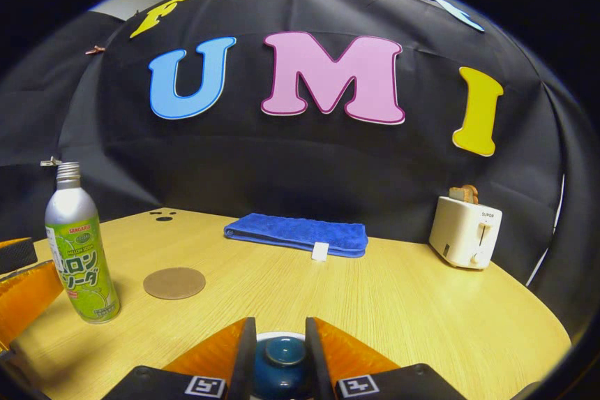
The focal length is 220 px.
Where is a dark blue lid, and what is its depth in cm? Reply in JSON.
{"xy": [283, 363], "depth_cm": 10.6}
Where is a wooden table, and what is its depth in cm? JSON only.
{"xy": [425, 304], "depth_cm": 27.9}
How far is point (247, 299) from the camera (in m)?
0.30
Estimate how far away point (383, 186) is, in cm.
57.6
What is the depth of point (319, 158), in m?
0.59
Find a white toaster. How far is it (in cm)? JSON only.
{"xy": [465, 232], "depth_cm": 38.0}
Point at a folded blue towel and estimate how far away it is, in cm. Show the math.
Location: (296, 235)
Edge pixels: (224, 230), (367, 244)
Size in pixels = √((367 - 224)² + (244 - 230)²) = 144 px
Real size ≈ 37.6 cm
Distance from the camera = focal length · real size / size in pixels = 220 · 37.6 / 144 = 57.4 cm
